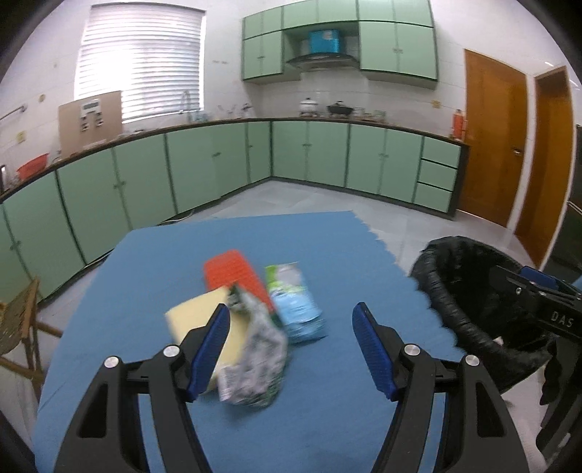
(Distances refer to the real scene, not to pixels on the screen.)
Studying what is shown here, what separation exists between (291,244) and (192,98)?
232.1 centimetres

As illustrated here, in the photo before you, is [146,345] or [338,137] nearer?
[146,345]

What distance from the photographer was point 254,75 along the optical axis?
2099 mm

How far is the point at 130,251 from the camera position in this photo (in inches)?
15.06

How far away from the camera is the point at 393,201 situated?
1.99 m

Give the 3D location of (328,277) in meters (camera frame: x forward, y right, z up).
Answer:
(0.332, 0.057, -0.045)

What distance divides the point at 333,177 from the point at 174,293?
2176 millimetres

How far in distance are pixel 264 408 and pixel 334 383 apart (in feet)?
0.24

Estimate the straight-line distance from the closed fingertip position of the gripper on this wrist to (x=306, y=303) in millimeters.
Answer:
146

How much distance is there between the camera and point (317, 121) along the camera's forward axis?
2.00 metres

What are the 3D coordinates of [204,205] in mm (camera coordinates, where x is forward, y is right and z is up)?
(1958, -810, 397)

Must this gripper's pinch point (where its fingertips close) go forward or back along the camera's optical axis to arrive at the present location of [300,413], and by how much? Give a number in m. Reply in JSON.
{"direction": "forward", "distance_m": 0.031}

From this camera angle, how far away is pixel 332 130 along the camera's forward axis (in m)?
1.97

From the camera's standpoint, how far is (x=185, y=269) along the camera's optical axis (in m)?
0.34

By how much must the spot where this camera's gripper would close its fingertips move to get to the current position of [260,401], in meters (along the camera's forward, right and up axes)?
(0.028, -0.026, -0.099)

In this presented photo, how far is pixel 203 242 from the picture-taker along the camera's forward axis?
0.41 m

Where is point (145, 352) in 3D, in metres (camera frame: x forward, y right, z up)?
(0.201, -0.173, -0.125)

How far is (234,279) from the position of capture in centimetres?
29.6

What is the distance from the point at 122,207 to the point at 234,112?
1.85 metres

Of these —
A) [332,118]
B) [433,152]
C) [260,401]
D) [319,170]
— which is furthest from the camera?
[319,170]

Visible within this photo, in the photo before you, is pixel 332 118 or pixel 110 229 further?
pixel 332 118

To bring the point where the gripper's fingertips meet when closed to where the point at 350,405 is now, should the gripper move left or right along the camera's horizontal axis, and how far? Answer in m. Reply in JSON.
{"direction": "right", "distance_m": 0.056}

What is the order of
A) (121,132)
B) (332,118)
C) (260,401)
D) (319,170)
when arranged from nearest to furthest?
(260,401), (121,132), (332,118), (319,170)

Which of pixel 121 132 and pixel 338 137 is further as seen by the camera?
pixel 338 137

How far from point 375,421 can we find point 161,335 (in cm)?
25.7

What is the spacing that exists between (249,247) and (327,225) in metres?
0.18

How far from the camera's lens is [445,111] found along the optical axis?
1.61 meters
